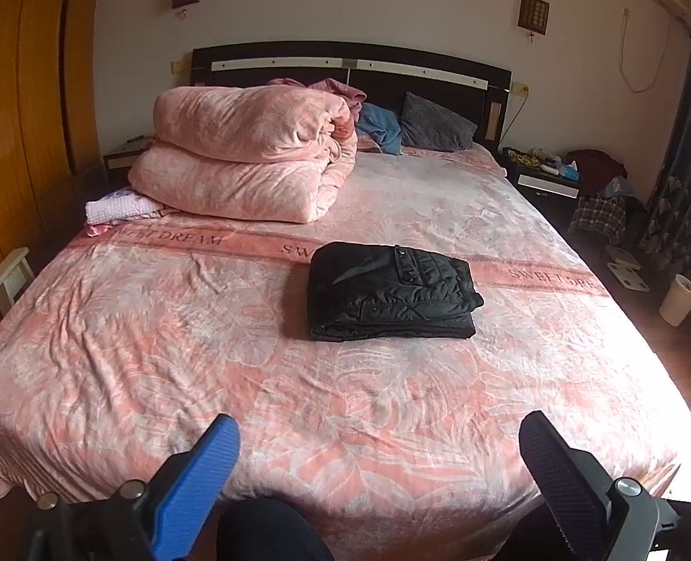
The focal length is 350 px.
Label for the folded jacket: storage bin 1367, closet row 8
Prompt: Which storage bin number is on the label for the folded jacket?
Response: Bin 1367

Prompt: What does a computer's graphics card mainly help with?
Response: Rendering images and video

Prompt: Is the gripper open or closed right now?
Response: The gripper is open, with its two fingers spread wide apart.

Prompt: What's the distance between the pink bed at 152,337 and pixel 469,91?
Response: about 2.091 meters

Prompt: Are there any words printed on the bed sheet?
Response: Yes, there are.

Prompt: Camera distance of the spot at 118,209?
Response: about 0.937 meters

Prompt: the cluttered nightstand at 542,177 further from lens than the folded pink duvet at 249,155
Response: yes

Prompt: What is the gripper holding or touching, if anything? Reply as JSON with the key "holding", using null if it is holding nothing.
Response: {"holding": null}

